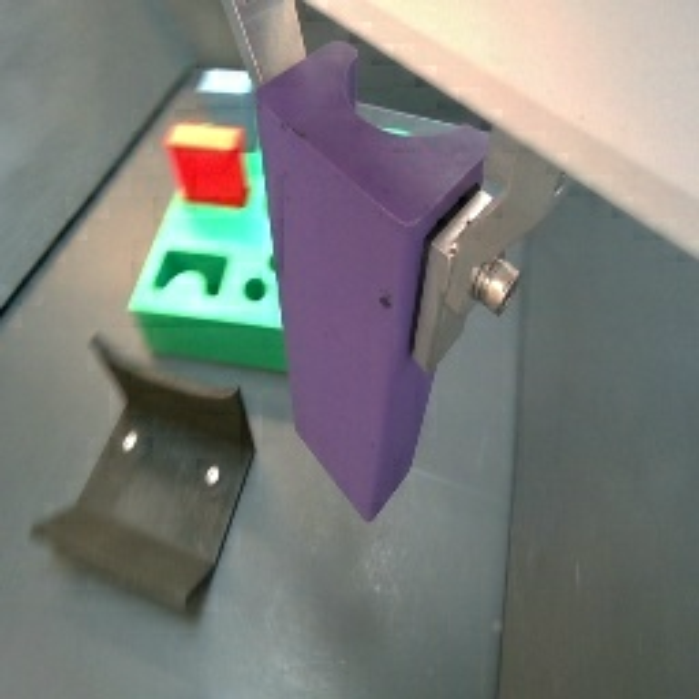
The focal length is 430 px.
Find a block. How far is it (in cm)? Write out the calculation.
Position in the image: (208, 162)
Edges: (173, 165), (244, 165)
Apparent size = 244 − 173 = 71 px
Physical size ≈ 6.6 cm
Distance from the camera = focal length × physical size / apparent size = 430 × 6.6 / 71 = 40.0 cm
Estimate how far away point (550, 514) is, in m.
0.302
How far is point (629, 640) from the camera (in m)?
0.234
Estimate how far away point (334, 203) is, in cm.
11.5
